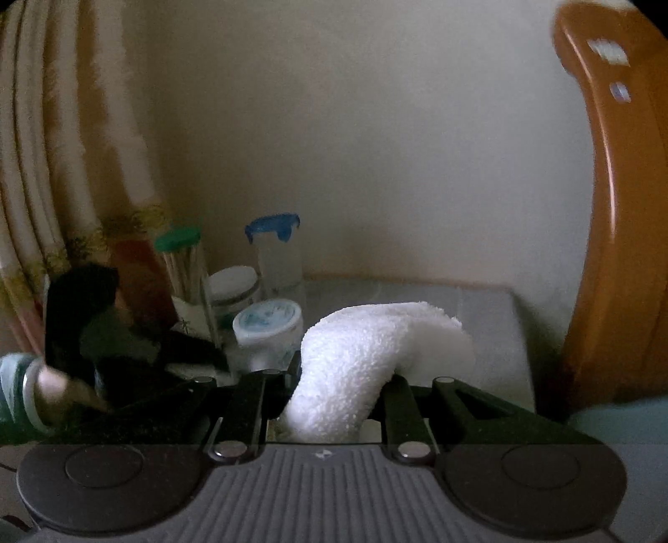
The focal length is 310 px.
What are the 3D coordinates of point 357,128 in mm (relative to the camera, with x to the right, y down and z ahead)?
(60, -289, 509)

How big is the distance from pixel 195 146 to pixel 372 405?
74.6 centimetres

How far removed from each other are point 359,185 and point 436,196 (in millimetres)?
143

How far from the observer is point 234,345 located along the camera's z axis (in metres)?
0.451

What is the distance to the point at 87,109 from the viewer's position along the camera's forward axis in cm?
41.0

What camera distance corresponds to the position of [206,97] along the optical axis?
579mm

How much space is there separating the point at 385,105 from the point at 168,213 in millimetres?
461

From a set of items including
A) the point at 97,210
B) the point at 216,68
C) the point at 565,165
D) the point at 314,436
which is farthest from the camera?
the point at 216,68

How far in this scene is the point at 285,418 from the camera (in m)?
0.089

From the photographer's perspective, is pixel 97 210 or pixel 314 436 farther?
pixel 97 210

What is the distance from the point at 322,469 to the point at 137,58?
31.63 inches

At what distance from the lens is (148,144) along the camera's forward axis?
0.530 meters

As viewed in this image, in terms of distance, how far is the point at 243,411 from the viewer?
72mm

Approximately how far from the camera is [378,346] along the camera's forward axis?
0.098 m

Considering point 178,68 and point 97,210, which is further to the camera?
point 178,68

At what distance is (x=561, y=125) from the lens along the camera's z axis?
0.352m

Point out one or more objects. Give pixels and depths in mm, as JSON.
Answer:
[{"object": "folded white cloth", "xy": [368, 355], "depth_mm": 96}]

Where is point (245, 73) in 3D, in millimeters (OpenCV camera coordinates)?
(-164, -450, 526)
